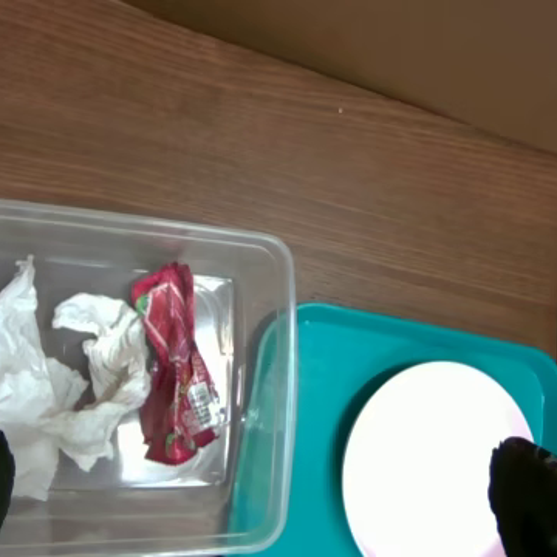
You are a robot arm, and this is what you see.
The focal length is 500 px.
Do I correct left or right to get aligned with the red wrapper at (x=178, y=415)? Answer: left
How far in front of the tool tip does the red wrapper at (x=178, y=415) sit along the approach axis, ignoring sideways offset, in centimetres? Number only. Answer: 19.6
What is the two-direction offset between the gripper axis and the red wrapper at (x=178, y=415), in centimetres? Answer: left: 5.2; down: 16.1
